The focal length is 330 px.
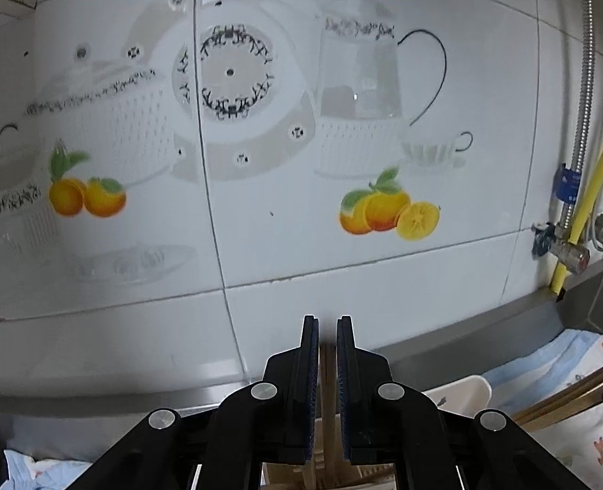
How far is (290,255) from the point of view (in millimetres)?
266

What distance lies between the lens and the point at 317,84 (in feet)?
0.70

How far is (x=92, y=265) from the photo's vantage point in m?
0.22

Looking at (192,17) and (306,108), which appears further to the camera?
(306,108)

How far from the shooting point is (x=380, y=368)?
8.9 cm

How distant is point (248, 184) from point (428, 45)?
181 mm

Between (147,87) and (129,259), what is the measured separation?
0.13 meters

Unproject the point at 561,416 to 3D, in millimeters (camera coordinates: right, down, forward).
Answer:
(182, 125, 157)

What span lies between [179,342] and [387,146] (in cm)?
24.4

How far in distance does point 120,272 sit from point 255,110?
0.16 meters

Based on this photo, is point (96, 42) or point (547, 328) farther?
point (547, 328)

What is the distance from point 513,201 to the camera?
307mm

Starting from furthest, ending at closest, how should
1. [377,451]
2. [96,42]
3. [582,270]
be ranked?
[582,270] > [96,42] > [377,451]

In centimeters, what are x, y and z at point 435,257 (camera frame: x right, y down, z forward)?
(13.2, 1.3, 30.8)

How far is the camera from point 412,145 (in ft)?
0.82

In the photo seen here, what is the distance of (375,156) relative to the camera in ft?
0.81

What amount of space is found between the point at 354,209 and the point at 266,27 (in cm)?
15.5

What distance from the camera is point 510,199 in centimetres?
30.5

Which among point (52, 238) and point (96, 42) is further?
point (52, 238)

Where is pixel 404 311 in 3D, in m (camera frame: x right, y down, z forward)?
(0.106, 0.069, 0.327)

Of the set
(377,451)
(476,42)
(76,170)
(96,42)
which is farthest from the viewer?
(476,42)

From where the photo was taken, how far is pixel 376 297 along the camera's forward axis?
1.013 feet

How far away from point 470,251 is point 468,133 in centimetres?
12.9
